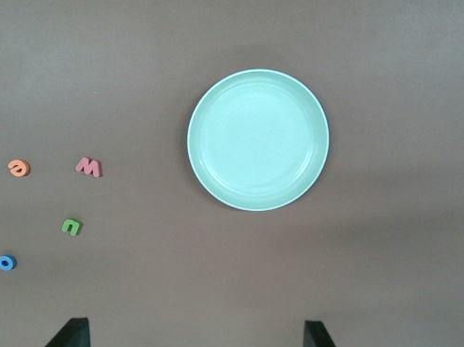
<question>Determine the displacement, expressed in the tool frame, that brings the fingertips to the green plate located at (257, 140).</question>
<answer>0.064 metres right / 0.099 metres up / 0.381 metres forward</answer>
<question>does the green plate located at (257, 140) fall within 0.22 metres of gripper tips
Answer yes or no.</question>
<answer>no</answer>
